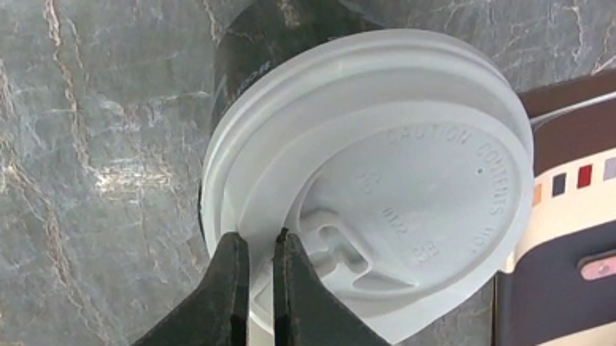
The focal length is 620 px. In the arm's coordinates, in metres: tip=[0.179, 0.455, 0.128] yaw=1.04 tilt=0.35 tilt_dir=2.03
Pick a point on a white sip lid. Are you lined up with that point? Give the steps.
White sip lid: pixel (386, 191)
Where the gripper would land: (207, 57)
Gap right in the image ≈ 0.031 m
Gap up in the image ≈ 0.010 m, after correcting for the viewing angle (in raw pixels, the point is below the landing spot)
Image right, in the arm's axes = (cos(yaw), sin(yaw)) = (cos(1.04), sin(1.04)) = (0.506, 0.862)
Image up, in the arm's axes = (-sin(yaw), cos(yaw)) = (-0.862, 0.506)
Move = gap right × image right + gap up × image up = 0.031 × (0.506, 0.862) + 0.010 × (-0.862, 0.506) = (0.007, 0.032) m
New position = tip + move = (0.179, 0.455) + (0.007, 0.032) = (0.186, 0.487) m
Length of the move = √(0.007² + 0.032²) = 0.033 m
Lined up (within 0.02 m)? 0.033 ≥ 0.02, so no
